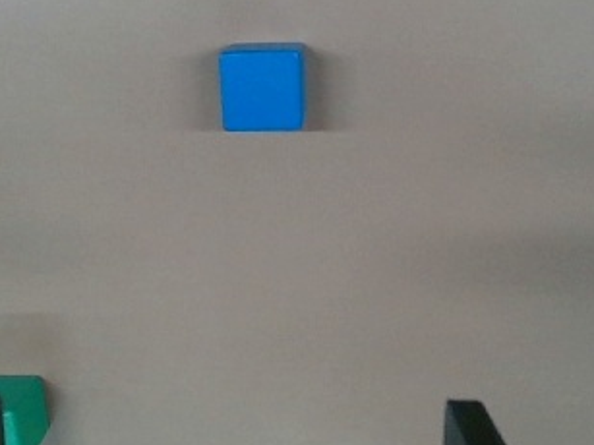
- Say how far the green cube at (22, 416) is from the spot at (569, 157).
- About 43.7 cm, straight-line.
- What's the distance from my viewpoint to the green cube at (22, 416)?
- 57.1 cm or so.
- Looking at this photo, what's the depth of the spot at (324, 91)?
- About 49.9 cm.
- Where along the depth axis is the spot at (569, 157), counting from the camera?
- About 50.4 cm.
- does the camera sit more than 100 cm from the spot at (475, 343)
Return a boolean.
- False
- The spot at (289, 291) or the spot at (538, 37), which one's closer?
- The spot at (538, 37).
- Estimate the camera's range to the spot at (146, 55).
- 49.9 cm, roughly.
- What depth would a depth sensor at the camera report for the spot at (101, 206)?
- Depth: 54.0 cm.
